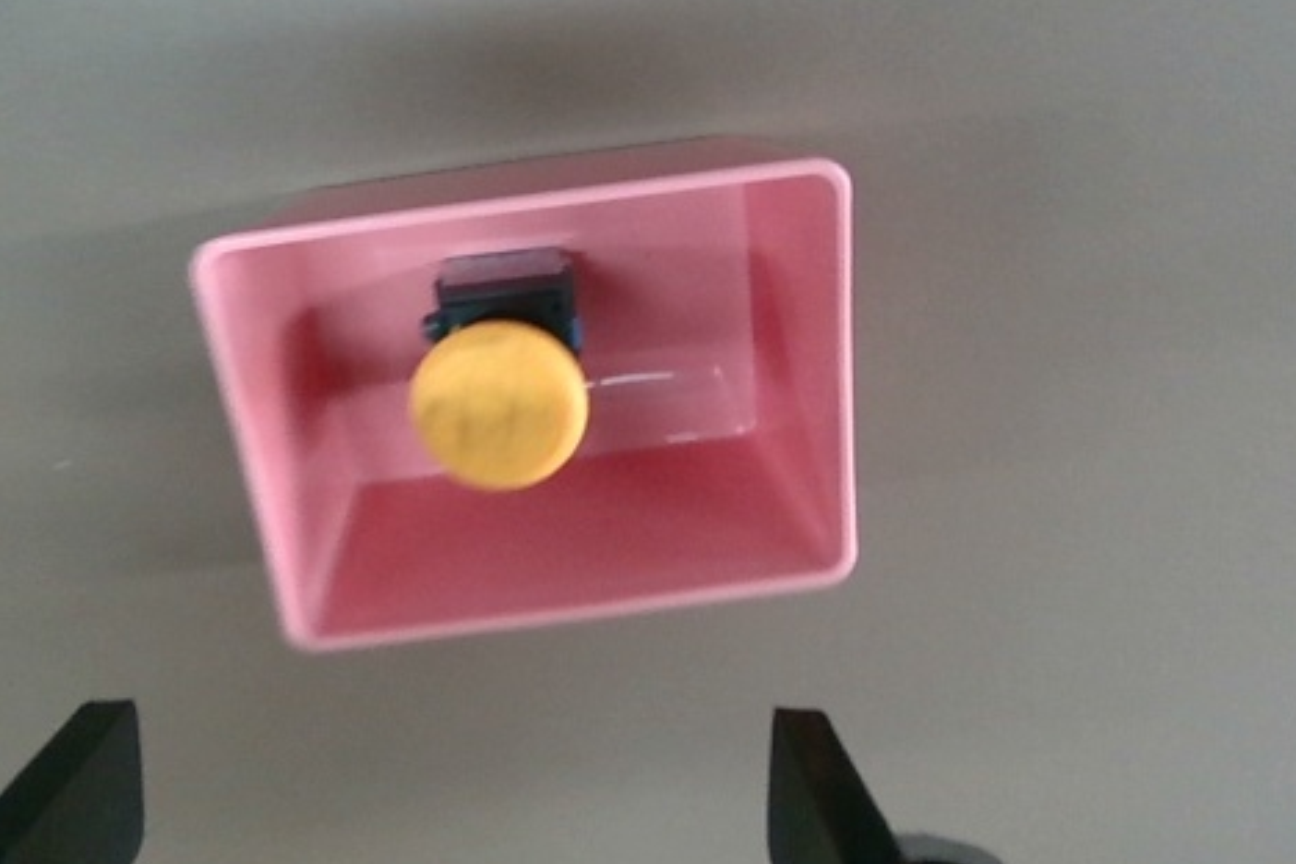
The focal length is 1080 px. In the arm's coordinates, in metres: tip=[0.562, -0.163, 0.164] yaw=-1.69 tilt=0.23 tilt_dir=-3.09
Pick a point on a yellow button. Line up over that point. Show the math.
Yellow button: at (502, 402)
Going straight down, the gripper lands at: (469, 486)
Error right in the picture ≈ 0.008 m
Error up in the picture ≈ 0.020 m
Picture right, in the arm's axes = (cos(yaw), sin(yaw)) = (cos(-1.69), sin(-1.69)) = (-0.119, -0.993)
Picture up, in the arm's axes = (-sin(yaw), cos(yaw)) = (0.993, -0.119)
Move = error right × picture right + error up × picture up = 0.008 × (-0.119, -0.993) + 0.020 × (0.993, -0.119) = (0.019, -0.010) m
Target = tip + move = (0.562, -0.163) + (0.019, -0.010) = (0.581, -0.173) m
Distance to move = √(0.019² + (-0.010)²) = 0.021 m
Lined up before moving (within 0.02 m)? 0.021 ≥ 0.02, so no
